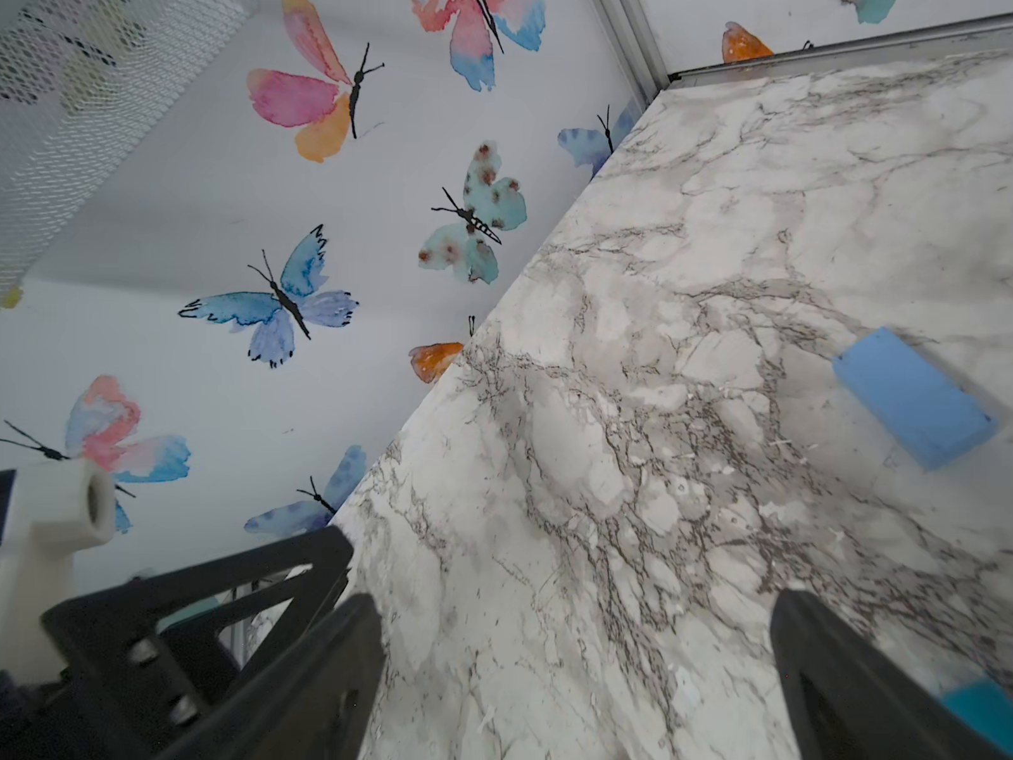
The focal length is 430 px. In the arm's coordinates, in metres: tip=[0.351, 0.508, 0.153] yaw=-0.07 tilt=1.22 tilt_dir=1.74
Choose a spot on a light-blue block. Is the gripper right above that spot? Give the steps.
Light-blue block: at (914, 399)
Spot straight below the gripper: (741, 685)
Gap right in the image ≈ 0.104 m
Gap up in the image ≈ 0.092 m
Image right, in the arm's axes = (cos(yaw), sin(yaw)) = (cos(-0.07), sin(-0.07)) = (0.998, -0.070)
Image up, in the arm's axes = (-sin(yaw), cos(yaw)) = (0.070, 0.998)
Move = gap right · image right + gap up · image up = 0.104 · (0.998, -0.070) + 0.092 · (0.070, 0.998) = (0.110, 0.085) m
Goal = tip + move = (0.351, 0.508) + (0.110, 0.085) = (0.461, 0.593) m
Distance to move = √(0.110² + 0.085²) = 0.139 m
Lined up (within 0.02 m)? 0.139 ≥ 0.02, so no
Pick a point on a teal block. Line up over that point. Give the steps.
Teal block: at (987, 716)
Spot straight below the gripper: (741, 685)
Gap right in the image ≈ 0.079 m
Gap up in the image ≈ -0.013 m
Image right, in the arm's axes = (cos(yaw), sin(yaw)) = (cos(-0.07), sin(-0.07)) = (0.998, -0.070)
Image up, in the arm's axes = (-sin(yaw), cos(yaw)) = (0.070, 0.998)
Move = gap right · image right + gap up · image up = 0.079 · (0.998, -0.070) + (-0.013) · (0.070, 0.998) = (0.078, -0.019) m
Goal = tip + move = (0.351, 0.508) + (0.078, -0.019) = (0.429, 0.489) m
Distance to move = √(0.078² + (-0.019)²) = 0.080 m
Lined up already (within 0.02 m)? 0.080 ≥ 0.02, so no
